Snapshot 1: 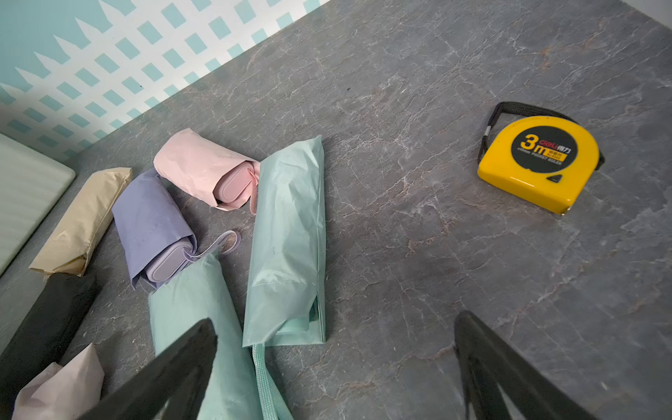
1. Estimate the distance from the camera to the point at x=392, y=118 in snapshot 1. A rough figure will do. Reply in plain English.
Looks like 26 centimeters.
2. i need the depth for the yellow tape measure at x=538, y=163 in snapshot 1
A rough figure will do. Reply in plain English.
16 centimeters or so.
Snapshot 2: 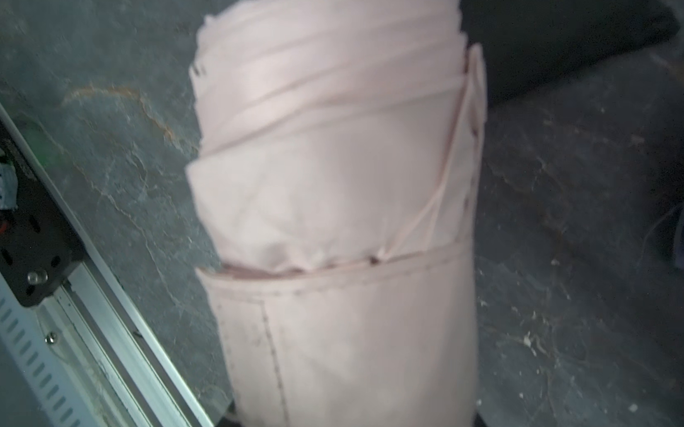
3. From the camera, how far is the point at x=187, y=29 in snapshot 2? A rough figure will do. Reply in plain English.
I'd estimate 21 centimeters.
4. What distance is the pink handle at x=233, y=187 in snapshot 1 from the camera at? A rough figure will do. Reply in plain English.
27 centimeters.
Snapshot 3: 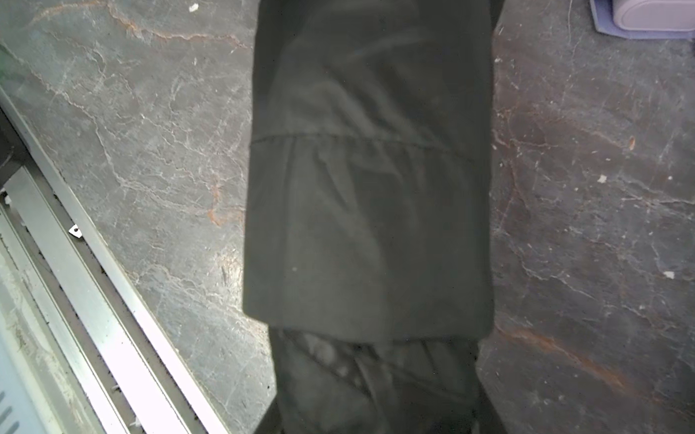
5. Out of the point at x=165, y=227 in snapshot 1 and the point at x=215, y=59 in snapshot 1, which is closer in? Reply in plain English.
That's the point at x=165, y=227 in snapshot 1.
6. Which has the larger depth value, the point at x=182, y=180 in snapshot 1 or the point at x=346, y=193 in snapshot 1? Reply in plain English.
I think the point at x=182, y=180 in snapshot 1.
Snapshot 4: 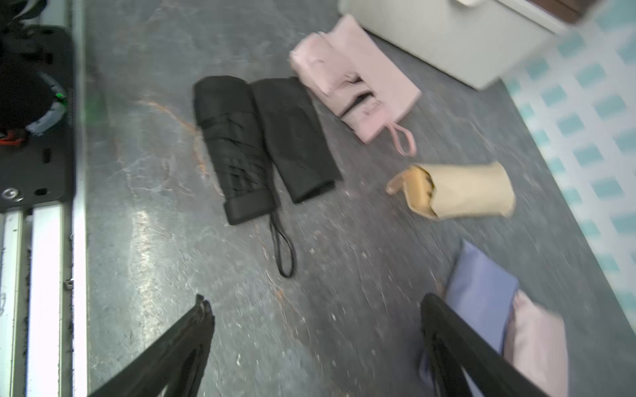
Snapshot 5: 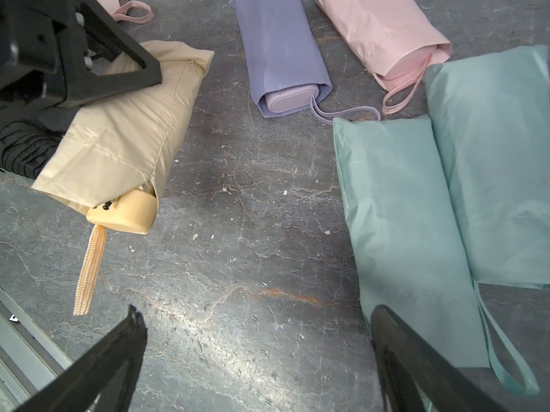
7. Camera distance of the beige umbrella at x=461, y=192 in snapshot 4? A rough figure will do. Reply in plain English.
Depth: 30 centimeters.
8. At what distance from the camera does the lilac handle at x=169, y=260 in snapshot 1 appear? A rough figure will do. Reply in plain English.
Somewhere near 27 centimeters.
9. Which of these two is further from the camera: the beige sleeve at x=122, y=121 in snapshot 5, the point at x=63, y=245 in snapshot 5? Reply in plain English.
The point at x=63, y=245 in snapshot 5 is more distant.
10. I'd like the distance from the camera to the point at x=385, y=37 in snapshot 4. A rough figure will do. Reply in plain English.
Looks like 41 centimeters.
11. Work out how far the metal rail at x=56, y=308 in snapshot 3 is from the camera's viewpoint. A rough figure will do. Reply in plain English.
24 centimeters, roughly.
